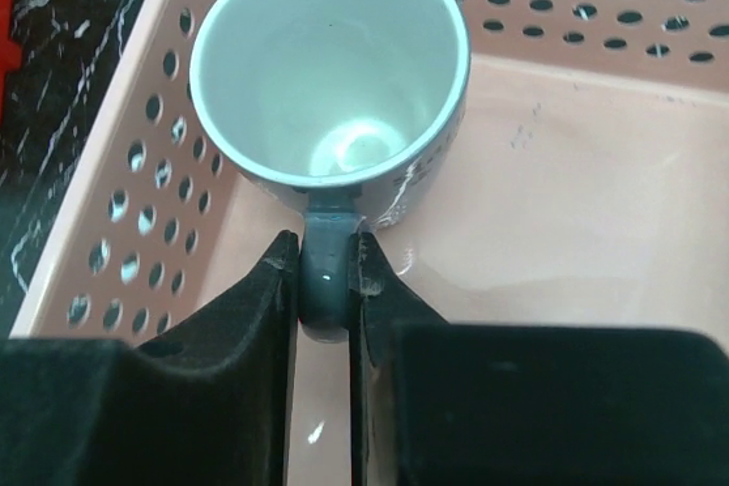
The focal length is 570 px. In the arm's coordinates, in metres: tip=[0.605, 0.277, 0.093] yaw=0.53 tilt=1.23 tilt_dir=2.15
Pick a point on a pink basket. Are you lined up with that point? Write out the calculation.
Pink basket: pixel (670, 191)
Spot straight below the gripper: (325, 245)
Gap right in the picture: about 0.116 m
Gap up in the picture: about 0.030 m
Picture right, in the arm's axes = (cos(yaw), sin(yaw)) = (cos(0.53), sin(0.53)) = (0.863, 0.506)
Picture up, in the arm's axes = (-sin(yaw), cos(yaw)) = (-0.506, 0.863)
Move = gap right * picture right + gap up * picture up = 0.116 * (0.863, 0.506) + 0.030 * (-0.506, 0.863) = (0.085, 0.085) m
Goal = tip + move = (0.605, 0.277) + (0.085, 0.085) = (0.690, 0.362) m
Length of the move = sqrt(0.085^2 + 0.085^2) = 0.120 m
Lined up (within 0.02 m)? 0.120 >= 0.02, so no
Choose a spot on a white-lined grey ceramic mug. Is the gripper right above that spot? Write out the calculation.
White-lined grey ceramic mug: pixel (328, 68)
Spot straight below the gripper: (325, 245)
Gap right in the picture: about 0.002 m
Gap up in the picture: about 0.050 m
Picture right, in the arm's axes = (cos(yaw), sin(yaw)) = (cos(0.53), sin(0.53)) = (0.863, 0.506)
Picture up, in the arm's axes = (-sin(yaw), cos(yaw)) = (-0.506, 0.863)
Move = gap right * picture right + gap up * picture up = 0.002 * (0.863, 0.506) + 0.050 * (-0.506, 0.863) = (-0.024, 0.044) m
Goal = tip + move = (0.605, 0.277) + (-0.024, 0.044) = (0.581, 0.321) m
Length of the move = sqrt((-0.024)^2 + 0.044^2) = 0.050 m
Lined up (within 0.02 m)? 0.050 >= 0.02, so no
